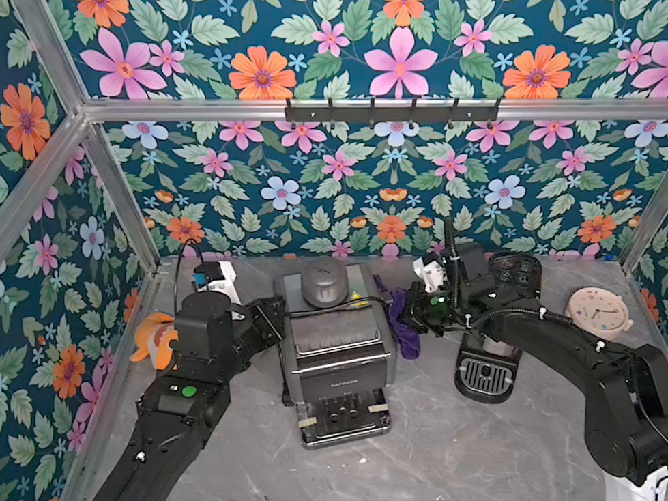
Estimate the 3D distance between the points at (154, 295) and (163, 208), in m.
0.205
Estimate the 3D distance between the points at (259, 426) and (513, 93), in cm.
79.2
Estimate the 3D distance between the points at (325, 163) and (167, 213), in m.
0.399
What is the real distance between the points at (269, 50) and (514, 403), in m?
0.794
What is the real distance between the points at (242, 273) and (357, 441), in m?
0.522
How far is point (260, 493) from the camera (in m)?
0.874
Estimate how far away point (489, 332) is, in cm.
71.6
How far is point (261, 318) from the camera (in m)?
0.686
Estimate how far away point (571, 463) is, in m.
0.909
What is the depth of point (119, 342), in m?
1.135
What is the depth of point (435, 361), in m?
1.048
